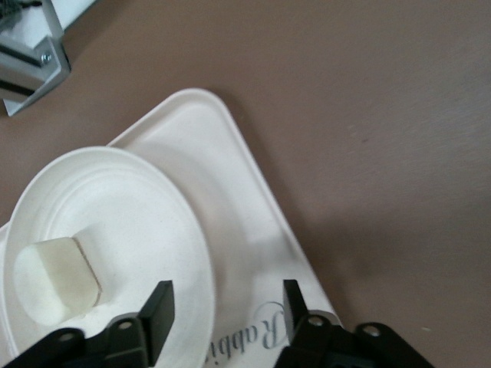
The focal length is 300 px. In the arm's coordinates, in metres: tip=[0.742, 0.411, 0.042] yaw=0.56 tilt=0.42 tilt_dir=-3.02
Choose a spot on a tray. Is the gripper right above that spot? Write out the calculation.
Tray: pixel (189, 137)
Spot straight below the gripper: (253, 276)
Offset right in the image ≈ -0.051 m
Offset up in the image ≈ 0.100 m
Image right, in the arm's axes = (cos(yaw), sin(yaw)) = (cos(0.56), sin(0.56)) = (0.847, 0.531)
Image up, in the arm's axes = (-sin(yaw), cos(yaw)) = (-0.531, 0.847)
Move = offset right × image right + offset up × image up = -0.051 × (0.847, 0.531) + 0.100 × (-0.531, 0.847) = (-0.096, 0.058) m
Target = tip + move = (0.742, 0.411) + (-0.096, 0.058) = (0.646, 0.469) m
Length of the move = √((-0.096)² + 0.058²) = 0.112 m
Lined up (within 0.02 m)? 0.112 ≥ 0.02, so no
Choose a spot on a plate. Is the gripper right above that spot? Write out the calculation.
Plate: pixel (100, 195)
Spot straight below the gripper: (253, 276)
Offset right in the image ≈ -0.130 m
Offset up in the image ≈ 0.057 m
Image right, in the arm's axes = (cos(yaw), sin(yaw)) = (cos(0.56), sin(0.56)) = (0.847, 0.531)
Image up, in the arm's axes = (-sin(yaw), cos(yaw)) = (-0.531, 0.847)
Move = offset right × image right + offset up × image up = -0.130 × (0.847, 0.531) + 0.057 × (-0.531, 0.847) = (-0.140, -0.021) m
Target = tip + move = (0.742, 0.411) + (-0.140, -0.021) = (0.602, 0.390) m
Length of the move = √((-0.140)² + (-0.021)²) = 0.142 m
Lined up (within 0.02 m)? 0.142 ≥ 0.02, so no
